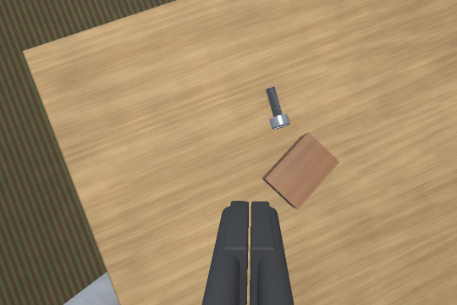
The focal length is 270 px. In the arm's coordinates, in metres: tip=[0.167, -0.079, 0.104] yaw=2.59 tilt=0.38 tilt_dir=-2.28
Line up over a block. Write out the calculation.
Block: at (300, 170)
Spot straight below the gripper: (242, 201)
Gap right in the picture ~ 0.041 m
Gap up in the picture ~ 0.024 m
Picture right, in the arm's axes = (cos(yaw), sin(yaw)) = (cos(2.59), sin(2.59)) = (-0.852, 0.524)
Picture up, in the arm's axes = (-sin(yaw), cos(yaw)) = (-0.524, -0.852)
Move = gap right * picture right + gap up * picture up = 0.041 * (-0.852, 0.524) + 0.024 * (-0.524, -0.852) = (-0.048, 0.001) m
Target = tip + move = (0.167, -0.079) + (-0.048, 0.001) = (0.119, -0.078) m
Distance to move = sqrt((-0.048)**2 + 0.001**2) = 0.048 m
Already lined up (within 0.02 m)? 0.048 >= 0.02, so no
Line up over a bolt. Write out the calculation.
Bolt: at (276, 110)
Spot straight below the gripper: (242, 201)
Gap right in the picture ~ 0.025 m
Gap up in the picture ~ 0.070 m
Picture right, in the arm's axes = (cos(yaw), sin(yaw)) = (cos(2.59), sin(2.59)) = (-0.852, 0.524)
Picture up, in the arm's axes = (-sin(yaw), cos(yaw)) = (-0.524, -0.852)
Move = gap right * picture right + gap up * picture up = 0.025 * (-0.852, 0.524) + 0.070 * (-0.524, -0.852) = (-0.058, -0.047) m
Target = tip + move = (0.167, -0.079) + (-0.058, -0.047) = (0.109, -0.126) m
Distance to move = sqrt((-0.058)**2 + (-0.047)**2) = 0.075 m
Already lined up (within 0.02 m)? 0.075 >= 0.02, so no
